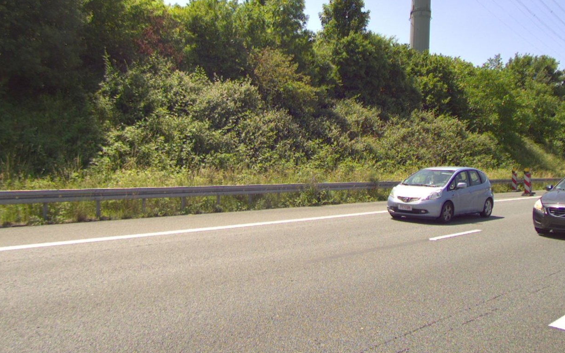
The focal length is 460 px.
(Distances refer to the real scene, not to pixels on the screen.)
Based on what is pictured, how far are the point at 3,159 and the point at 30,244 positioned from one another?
772 centimetres

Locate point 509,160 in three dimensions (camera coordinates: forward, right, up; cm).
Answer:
(3597, 1744, 117)

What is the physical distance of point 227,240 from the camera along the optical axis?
29.0 feet

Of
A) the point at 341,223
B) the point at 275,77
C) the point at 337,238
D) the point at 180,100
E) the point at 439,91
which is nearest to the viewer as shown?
the point at 337,238

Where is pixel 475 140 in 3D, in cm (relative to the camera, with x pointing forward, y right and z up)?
(3675, 1518, 275)

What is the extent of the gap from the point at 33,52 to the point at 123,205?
25.0 feet

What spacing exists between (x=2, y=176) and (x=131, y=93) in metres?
7.78

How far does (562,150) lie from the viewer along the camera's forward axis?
51.6 meters

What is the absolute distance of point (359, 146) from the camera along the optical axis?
2580cm

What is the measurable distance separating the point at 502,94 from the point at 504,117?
2872mm

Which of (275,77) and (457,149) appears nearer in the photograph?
(275,77)

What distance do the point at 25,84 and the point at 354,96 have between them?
20984 millimetres

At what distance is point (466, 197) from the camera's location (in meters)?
13.0

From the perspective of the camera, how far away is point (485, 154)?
111 feet

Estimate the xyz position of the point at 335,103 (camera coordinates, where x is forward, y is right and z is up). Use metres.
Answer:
(31.42, 3.57, 4.79)

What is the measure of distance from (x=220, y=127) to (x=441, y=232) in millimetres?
13092

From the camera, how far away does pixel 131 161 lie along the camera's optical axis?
55.1ft

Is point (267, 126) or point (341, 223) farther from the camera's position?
point (267, 126)

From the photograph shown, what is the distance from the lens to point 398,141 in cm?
2964

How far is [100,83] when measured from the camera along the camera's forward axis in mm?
19438

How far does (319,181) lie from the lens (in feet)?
62.1

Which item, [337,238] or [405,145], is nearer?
[337,238]

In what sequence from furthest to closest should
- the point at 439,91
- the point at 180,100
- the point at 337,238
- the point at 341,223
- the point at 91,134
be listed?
the point at 439,91
the point at 180,100
the point at 91,134
the point at 341,223
the point at 337,238
